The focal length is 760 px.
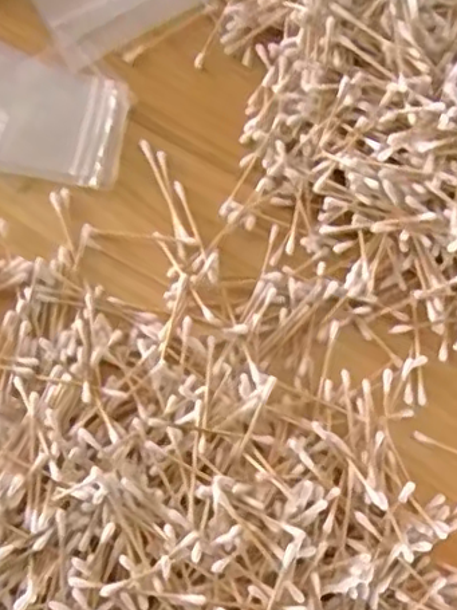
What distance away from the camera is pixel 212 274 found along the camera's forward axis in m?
0.476

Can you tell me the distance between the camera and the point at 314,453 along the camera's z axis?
1.449ft

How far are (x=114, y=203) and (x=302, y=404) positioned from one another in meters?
0.175

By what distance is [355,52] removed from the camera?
0.481 m

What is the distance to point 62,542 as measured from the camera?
395mm

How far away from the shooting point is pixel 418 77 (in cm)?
46.0

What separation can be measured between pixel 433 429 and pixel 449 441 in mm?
12

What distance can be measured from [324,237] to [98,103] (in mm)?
170

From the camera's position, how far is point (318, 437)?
44.4cm

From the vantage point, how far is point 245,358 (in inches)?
17.79

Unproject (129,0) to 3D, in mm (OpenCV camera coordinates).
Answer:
(-67, -202, 527)

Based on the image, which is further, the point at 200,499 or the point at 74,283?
the point at 74,283

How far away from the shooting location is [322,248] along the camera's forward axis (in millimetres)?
484

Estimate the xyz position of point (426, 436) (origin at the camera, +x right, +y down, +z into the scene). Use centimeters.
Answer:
(12.3, 8.2, 46.4)

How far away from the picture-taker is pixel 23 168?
0.486m

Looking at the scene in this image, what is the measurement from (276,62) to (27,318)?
22.8 centimetres

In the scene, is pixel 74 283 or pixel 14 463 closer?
pixel 14 463

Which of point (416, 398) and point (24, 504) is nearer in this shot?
point (24, 504)

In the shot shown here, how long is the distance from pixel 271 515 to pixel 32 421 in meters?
0.144

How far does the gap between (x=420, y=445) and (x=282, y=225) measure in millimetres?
163

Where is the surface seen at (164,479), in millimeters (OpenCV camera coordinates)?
(-37, 99, 420)
